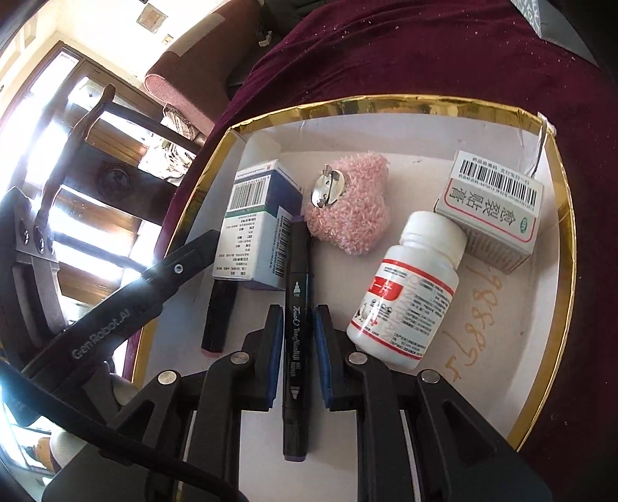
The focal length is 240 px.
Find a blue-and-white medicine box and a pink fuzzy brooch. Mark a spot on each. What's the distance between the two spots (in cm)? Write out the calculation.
Blue-and-white medicine box: pixel (258, 223), depth ≈ 13.0 cm
Pink fuzzy brooch: pixel (348, 201), depth ≈ 11.2 cm
Difference in the image plane ≈ 4.6 cm
Depth difference = 13.0 − 11.2 = 1.8 cm
Total distance = √(difference in the image plane² + depth difference²) = √(4.6² + 1.8²) = 4.9 cm
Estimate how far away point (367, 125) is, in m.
0.12
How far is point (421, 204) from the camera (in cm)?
11.7
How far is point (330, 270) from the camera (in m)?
0.14
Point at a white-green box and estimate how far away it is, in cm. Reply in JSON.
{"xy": [491, 216], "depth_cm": 6.8}
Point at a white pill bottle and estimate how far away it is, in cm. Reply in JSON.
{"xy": [408, 289], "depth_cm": 8.1}
